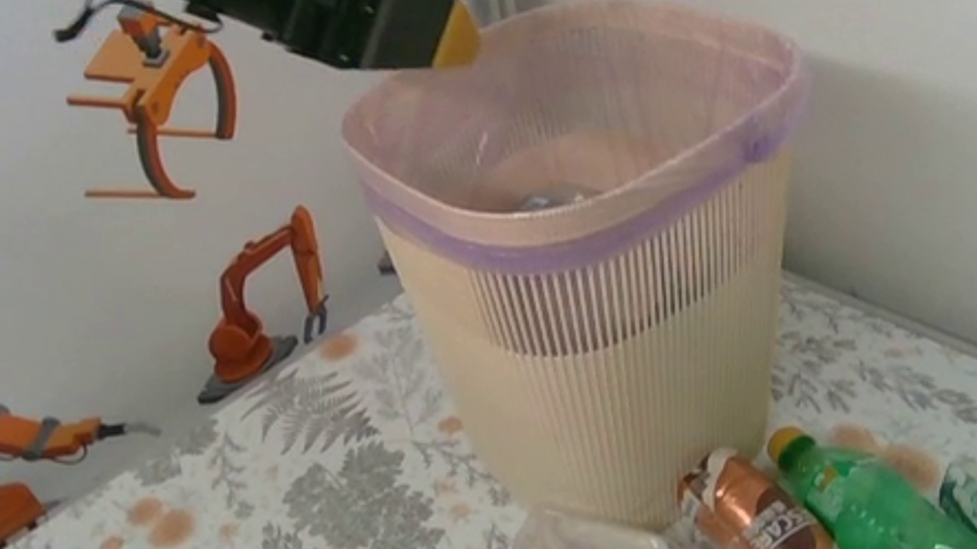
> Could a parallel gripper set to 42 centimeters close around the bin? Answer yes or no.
yes
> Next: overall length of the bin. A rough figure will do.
37 centimeters
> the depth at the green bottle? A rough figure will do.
52 centimeters
